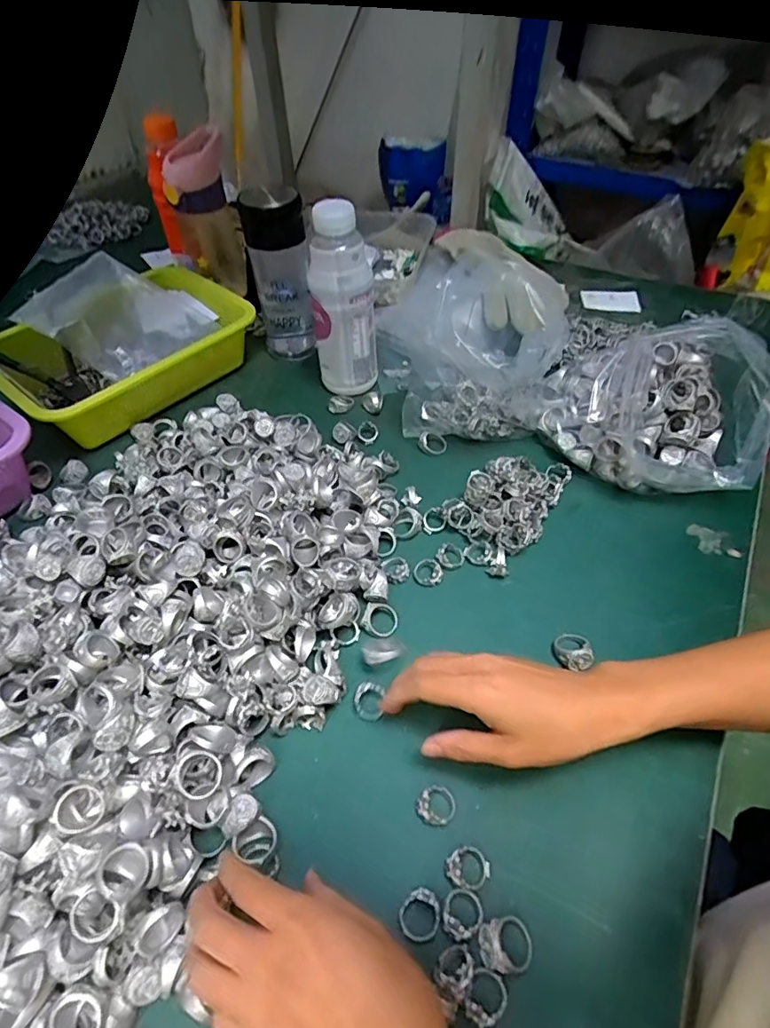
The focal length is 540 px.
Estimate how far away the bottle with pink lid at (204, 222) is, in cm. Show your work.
Opposite edges: (203, 124), (241, 296)
True size ≈ 23.2 cm
Size in the image = √((241 - 203)² + (296 - 124)²) = 176 px
Depth = focal length · true size / size in the image = 540 · 23.2 / 176 = 71.2 cm
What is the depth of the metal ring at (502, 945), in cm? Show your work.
Opposite edges: (507, 915), (507, 976)
True size ≈ 3.3 cm
Size in the image = 976 - 915 = 61 px
Depth = focal length · true size / size in the image = 540 · 3.3 / 61 = 29.2 cm
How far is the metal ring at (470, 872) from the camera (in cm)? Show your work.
Opposite edges: (468, 846), (468, 890)
True size ≈ 2.6 cm
Size in the image = 890 - 846 = 44 px
Depth = focal length · true size / size in the image = 540 · 2.6 / 44 = 31.9 cm
